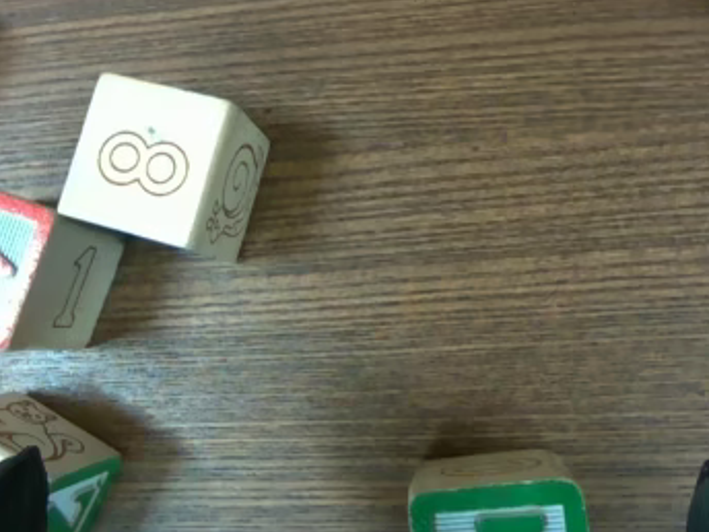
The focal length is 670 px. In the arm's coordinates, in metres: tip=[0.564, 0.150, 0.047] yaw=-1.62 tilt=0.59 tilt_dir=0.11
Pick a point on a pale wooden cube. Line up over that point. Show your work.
Pale wooden cube: pixel (172, 153)
Going straight down, the gripper lands at: (396, 441)
Gap right in the image ≈ -0.042 m
Gap up in the image ≈ 0.058 m
Image right, in the arm's axes = (cos(yaw), sin(yaw)) = (cos(-1.62), sin(-1.62)) = (-0.049, -0.999)
Image up, in the arm's axes = (-sin(yaw), cos(yaw)) = (0.999, -0.049)
Move = gap right · image right + gap up · image up = -0.042 · (-0.049, -0.999) + 0.058 · (0.999, -0.049) = (0.060, 0.039) m
Goal = tip + move = (0.564, 0.150) + (0.060, 0.039) = (0.624, 0.189) m
Distance to move = √(0.060² + 0.039²) = 0.072 m
Already lined up (within 0.02 m)? 0.072 ≥ 0.02, so no
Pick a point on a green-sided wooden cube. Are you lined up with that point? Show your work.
Green-sided wooden cube: pixel (495, 506)
Going straight down, the gripper lands at: (396, 441)
Gap right in the image ≈ 0.019 m
Gap up in the image ≈ -0.007 m
Image right, in the arm's axes = (cos(yaw), sin(yaw)) = (cos(-1.62), sin(-1.62)) = (-0.049, -0.999)
Image up, in the arm's axes = (-sin(yaw), cos(yaw)) = (0.999, -0.049)
Move = gap right · image right + gap up · image up = 0.019 · (-0.049, -0.999) + (-0.007) · (0.999, -0.049) = (-0.008, -0.019) m
Goal = tip + move = (0.564, 0.150) + (-0.008, -0.019) = (0.556, 0.131) m
Distance to move = √((-0.008)² + (-0.019)²) = 0.021 m
Lined up (within 0.02 m)? 0.021 ≥ 0.02, so no
